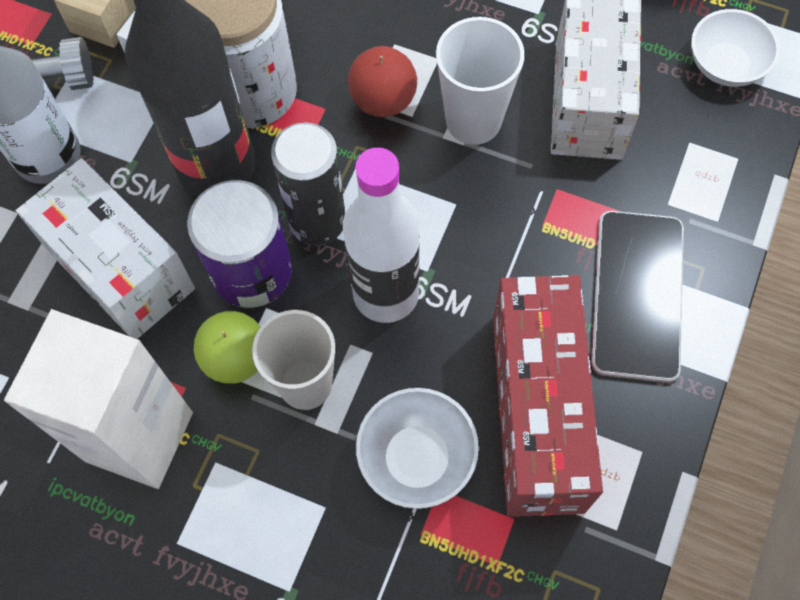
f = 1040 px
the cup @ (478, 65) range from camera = 964 mm
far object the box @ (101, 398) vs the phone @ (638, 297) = The phone
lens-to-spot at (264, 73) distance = 923 mm
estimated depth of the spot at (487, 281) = 938 mm
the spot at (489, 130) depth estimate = 967 mm
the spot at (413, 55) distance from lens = 1029 mm
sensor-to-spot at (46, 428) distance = 765 mm
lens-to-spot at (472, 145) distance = 990 mm
